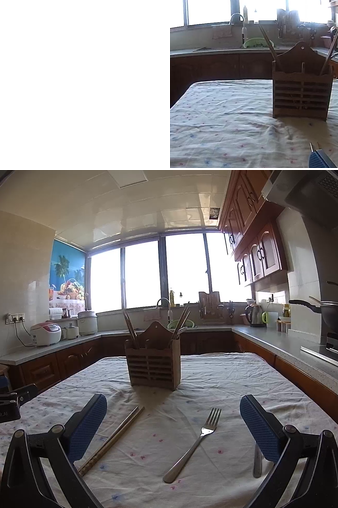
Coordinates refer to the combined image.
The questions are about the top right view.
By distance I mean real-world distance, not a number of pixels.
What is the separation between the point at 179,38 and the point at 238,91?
178.0 cm

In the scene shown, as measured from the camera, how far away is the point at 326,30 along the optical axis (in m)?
1.993

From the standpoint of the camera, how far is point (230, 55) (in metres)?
1.545

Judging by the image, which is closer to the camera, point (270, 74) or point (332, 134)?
point (332, 134)

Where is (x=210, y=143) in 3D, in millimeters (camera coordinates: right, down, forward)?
(-84, 116, 325)

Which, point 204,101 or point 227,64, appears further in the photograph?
point 227,64

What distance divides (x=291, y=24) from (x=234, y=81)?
1.393 meters

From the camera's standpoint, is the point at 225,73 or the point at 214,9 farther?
the point at 214,9

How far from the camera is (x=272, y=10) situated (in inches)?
84.25

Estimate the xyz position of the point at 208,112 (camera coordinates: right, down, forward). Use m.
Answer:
(-0.123, 0.076, 0.461)

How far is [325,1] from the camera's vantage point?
1.787 m

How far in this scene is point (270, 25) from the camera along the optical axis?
1980mm

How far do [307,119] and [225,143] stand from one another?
0.699ft

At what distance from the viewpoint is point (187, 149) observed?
0.300 m

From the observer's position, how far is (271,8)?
84.08 inches

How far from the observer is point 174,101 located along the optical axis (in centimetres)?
166.0

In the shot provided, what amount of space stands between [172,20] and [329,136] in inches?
95.16

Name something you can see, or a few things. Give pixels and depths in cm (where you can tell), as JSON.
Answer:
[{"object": "sink", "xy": [220, 49]}, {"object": "table", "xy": [232, 130], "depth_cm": 37.2}, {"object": "wooden utensil holder", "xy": [302, 90], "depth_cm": 40.8}]
